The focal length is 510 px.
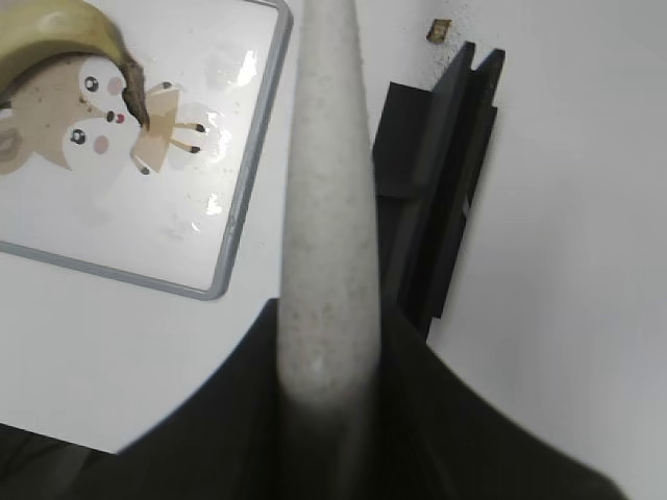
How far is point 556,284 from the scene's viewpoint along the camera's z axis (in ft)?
1.232

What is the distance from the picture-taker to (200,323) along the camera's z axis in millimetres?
384

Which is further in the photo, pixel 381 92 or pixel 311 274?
pixel 381 92

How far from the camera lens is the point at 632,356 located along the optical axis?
37.6 cm

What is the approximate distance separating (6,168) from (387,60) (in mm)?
289

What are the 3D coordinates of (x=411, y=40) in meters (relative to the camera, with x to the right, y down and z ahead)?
(0.054, -0.137, 0.370)

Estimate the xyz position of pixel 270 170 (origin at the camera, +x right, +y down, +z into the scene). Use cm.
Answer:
(-4.8, -4.4, 37.8)

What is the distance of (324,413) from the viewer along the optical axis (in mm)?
87

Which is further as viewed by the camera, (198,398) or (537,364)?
(537,364)

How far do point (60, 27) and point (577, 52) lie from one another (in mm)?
357

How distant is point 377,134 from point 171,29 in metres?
0.166

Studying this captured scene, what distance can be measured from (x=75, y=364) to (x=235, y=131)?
212mm

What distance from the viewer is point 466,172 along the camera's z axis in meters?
0.241

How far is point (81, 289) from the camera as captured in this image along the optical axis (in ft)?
1.262

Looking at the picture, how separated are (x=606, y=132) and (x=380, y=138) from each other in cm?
16.1

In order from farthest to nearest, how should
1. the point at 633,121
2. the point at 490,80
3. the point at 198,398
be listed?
1. the point at 633,121
2. the point at 490,80
3. the point at 198,398

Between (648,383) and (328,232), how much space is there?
38.3 cm

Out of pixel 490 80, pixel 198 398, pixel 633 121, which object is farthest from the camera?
pixel 633 121

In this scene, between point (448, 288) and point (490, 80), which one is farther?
point (448, 288)

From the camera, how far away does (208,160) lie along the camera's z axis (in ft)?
1.222

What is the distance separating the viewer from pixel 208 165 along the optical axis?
373 mm

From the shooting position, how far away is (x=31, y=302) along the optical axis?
386mm

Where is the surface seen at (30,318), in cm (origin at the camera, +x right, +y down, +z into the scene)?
(-22.9, 6.6, 38.7)
